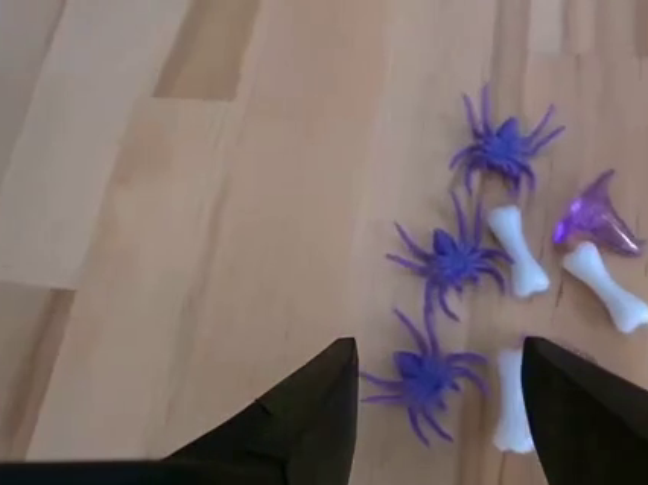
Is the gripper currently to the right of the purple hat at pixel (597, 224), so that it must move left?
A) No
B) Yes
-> A
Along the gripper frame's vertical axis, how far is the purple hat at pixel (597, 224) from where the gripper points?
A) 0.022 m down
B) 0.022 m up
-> B
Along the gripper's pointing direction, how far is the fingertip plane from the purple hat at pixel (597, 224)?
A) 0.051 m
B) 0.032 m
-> B
